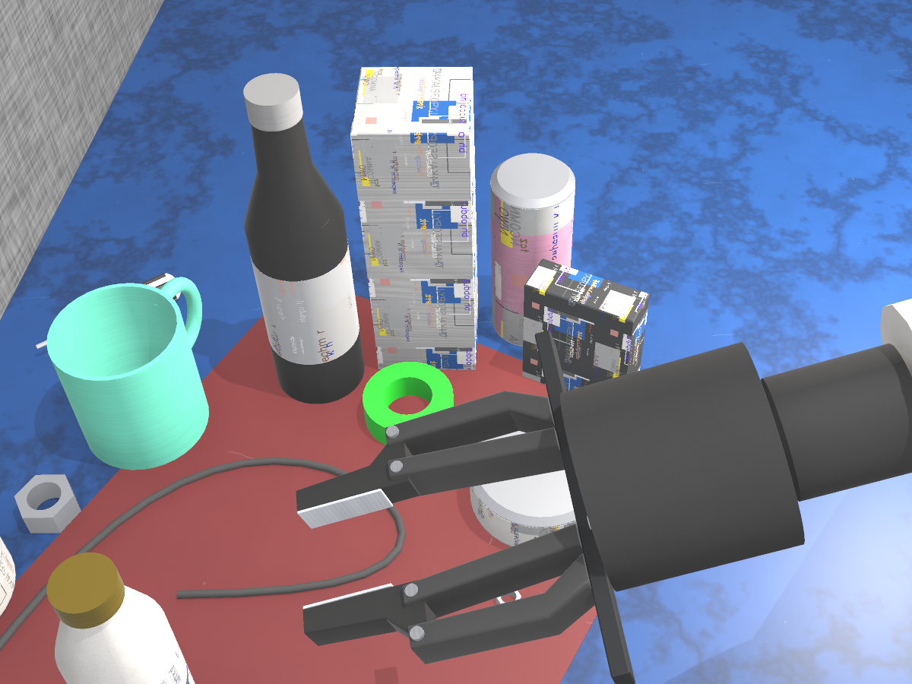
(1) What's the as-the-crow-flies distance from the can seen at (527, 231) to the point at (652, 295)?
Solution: 155 mm
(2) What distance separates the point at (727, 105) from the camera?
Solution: 983 mm
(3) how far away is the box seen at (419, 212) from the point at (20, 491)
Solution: 300 mm
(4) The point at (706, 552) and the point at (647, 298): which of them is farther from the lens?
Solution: the point at (647, 298)
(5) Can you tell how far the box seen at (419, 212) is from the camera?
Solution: 684 mm
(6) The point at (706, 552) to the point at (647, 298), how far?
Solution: 360 mm
